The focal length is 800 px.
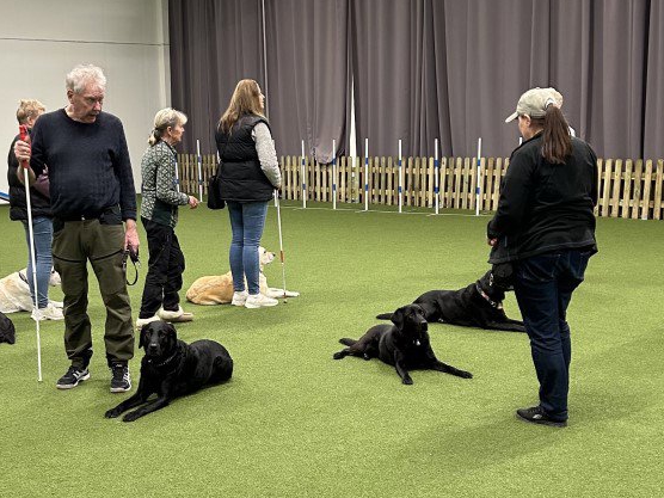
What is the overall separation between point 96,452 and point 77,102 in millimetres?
1664

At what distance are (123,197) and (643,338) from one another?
3.29 meters

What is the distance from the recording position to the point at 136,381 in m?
4.33

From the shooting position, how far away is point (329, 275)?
23.9 feet

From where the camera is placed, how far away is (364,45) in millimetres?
13350

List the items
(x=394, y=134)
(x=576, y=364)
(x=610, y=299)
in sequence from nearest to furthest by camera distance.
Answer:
1. (x=576, y=364)
2. (x=610, y=299)
3. (x=394, y=134)

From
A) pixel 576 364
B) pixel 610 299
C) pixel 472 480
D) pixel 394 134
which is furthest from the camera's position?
pixel 394 134

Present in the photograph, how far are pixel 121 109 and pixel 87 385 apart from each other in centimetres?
1251

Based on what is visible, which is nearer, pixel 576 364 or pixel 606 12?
pixel 576 364

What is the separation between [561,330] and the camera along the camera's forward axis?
3.58 m

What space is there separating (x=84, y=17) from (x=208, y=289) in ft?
35.8

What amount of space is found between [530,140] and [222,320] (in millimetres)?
2950

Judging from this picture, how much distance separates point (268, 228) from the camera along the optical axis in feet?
34.9

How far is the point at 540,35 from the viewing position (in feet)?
37.4

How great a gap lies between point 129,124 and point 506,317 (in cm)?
1226

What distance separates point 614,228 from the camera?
385 inches

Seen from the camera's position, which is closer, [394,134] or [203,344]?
[203,344]

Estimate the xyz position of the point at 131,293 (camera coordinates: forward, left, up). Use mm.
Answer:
(6604, 1681, -371)

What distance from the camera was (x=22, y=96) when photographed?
14.5m

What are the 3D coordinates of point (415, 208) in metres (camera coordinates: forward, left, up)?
(12.58, -1.30, 0.64)

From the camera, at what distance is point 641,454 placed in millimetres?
3362

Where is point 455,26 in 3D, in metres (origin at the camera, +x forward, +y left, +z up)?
(12.21, -1.88, 3.39)
